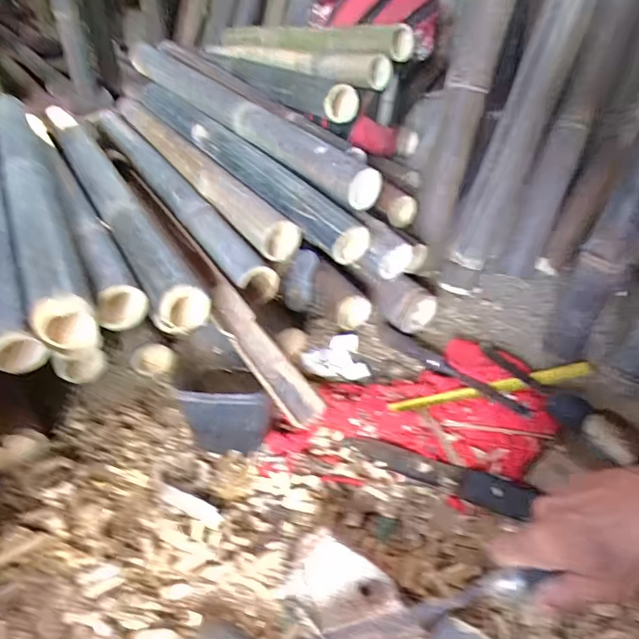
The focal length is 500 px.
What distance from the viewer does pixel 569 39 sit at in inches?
28.65

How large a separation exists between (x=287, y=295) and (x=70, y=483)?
366mm

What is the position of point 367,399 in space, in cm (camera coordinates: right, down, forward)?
(6.2, 10.2, 64.5)

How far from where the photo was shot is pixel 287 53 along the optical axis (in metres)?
0.935

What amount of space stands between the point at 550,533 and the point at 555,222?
2.033 feet

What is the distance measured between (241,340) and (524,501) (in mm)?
360

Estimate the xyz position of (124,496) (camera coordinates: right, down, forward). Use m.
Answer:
(-0.221, 0.200, 0.569)

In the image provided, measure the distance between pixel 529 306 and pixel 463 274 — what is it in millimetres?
117

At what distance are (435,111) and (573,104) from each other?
393 millimetres

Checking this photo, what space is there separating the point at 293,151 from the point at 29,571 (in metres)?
0.596

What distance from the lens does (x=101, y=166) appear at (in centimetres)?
75.6

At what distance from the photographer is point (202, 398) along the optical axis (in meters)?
0.517

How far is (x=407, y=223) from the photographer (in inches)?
32.21

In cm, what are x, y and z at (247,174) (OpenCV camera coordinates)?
(-10.5, -21.2, 73.1)

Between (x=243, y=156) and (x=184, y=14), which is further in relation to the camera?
(x=184, y=14)

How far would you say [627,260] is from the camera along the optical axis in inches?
25.23

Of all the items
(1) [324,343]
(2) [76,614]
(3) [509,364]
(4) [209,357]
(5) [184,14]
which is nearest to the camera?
(2) [76,614]

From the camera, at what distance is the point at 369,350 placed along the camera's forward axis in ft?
2.434

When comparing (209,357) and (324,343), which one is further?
(324,343)

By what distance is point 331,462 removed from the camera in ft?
1.944

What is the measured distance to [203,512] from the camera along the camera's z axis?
535 mm

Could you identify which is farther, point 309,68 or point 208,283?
point 309,68

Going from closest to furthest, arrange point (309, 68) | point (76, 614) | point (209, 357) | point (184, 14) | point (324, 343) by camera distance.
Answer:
point (76, 614) < point (209, 357) < point (324, 343) < point (309, 68) < point (184, 14)
